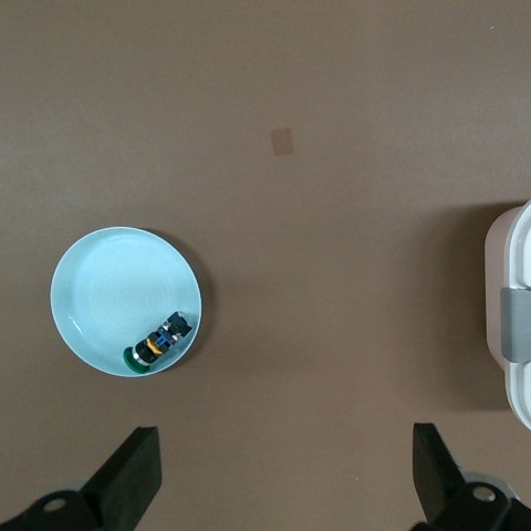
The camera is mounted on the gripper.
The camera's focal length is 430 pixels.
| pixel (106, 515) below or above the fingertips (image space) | below |
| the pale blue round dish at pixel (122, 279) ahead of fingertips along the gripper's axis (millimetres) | 368 |
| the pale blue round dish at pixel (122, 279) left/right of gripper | left |
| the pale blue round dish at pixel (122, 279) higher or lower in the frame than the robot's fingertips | higher |
